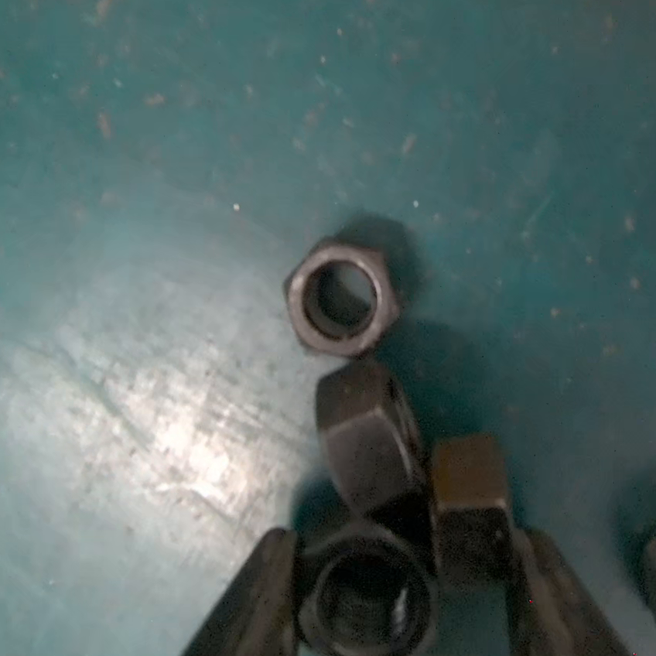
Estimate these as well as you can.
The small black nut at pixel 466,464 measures 1.2 cm across.
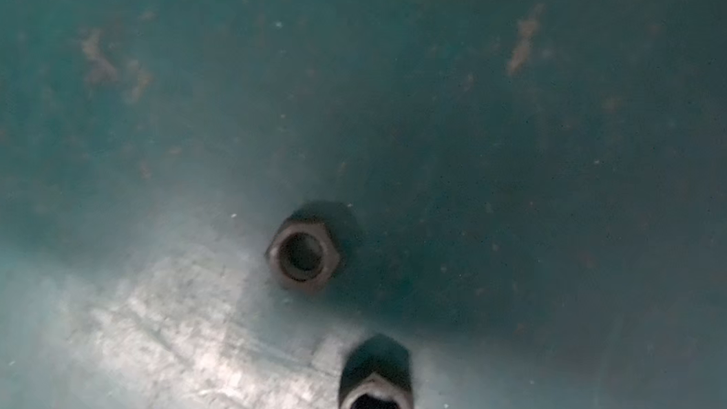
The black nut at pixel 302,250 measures 1.9 cm across.
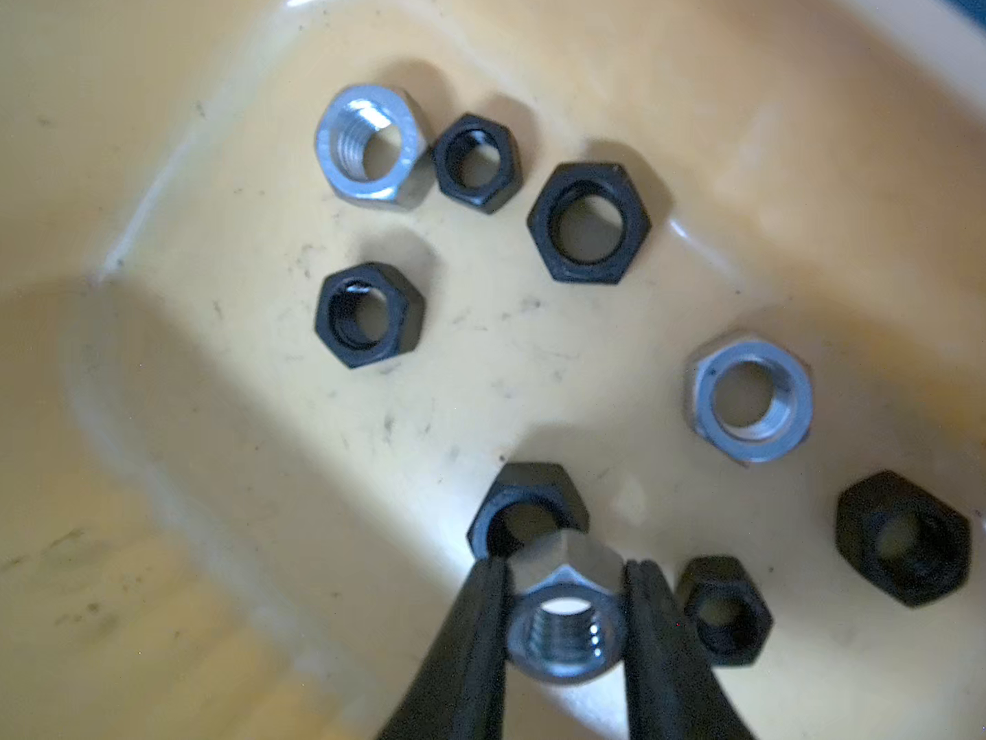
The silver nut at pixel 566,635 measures 1.9 cm across.
